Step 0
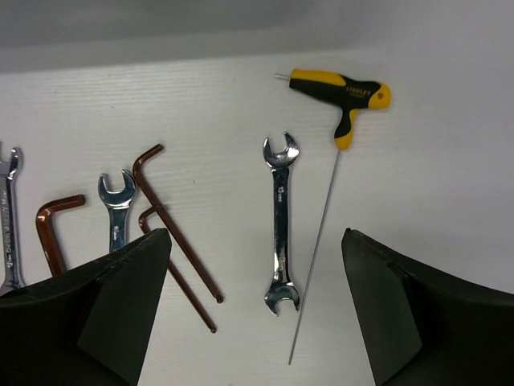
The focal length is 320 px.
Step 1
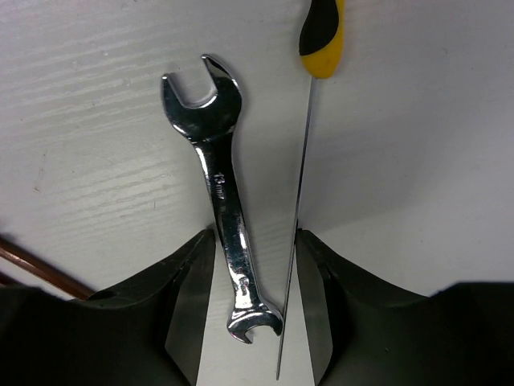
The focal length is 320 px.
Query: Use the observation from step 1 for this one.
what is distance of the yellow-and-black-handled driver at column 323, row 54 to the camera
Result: 10.5 cm
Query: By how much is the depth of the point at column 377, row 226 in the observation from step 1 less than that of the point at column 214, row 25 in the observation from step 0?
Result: 9.5 cm
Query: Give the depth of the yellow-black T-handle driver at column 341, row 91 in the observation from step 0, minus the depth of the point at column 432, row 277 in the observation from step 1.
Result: 6.5 cm
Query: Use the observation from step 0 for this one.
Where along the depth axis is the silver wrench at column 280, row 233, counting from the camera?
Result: 26.7 cm
